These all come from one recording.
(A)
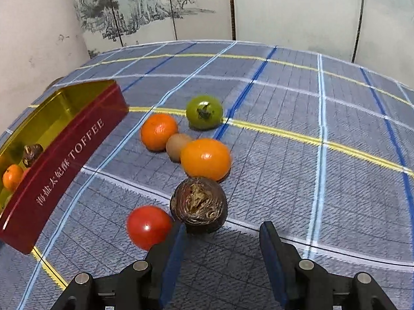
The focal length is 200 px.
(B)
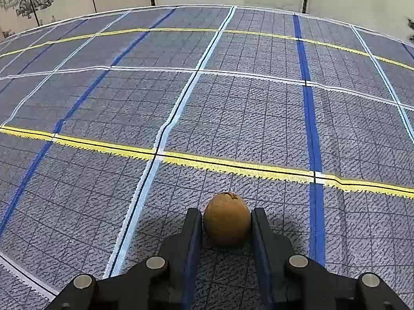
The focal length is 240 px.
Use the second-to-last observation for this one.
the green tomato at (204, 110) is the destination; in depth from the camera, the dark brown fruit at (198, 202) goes farther
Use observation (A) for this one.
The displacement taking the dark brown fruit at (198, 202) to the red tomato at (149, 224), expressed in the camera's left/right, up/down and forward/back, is 30 mm left, 13 mm down and 11 mm back.
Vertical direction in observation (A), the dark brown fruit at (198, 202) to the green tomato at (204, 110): up.
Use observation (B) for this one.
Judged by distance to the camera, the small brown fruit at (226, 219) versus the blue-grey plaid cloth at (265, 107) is closer.
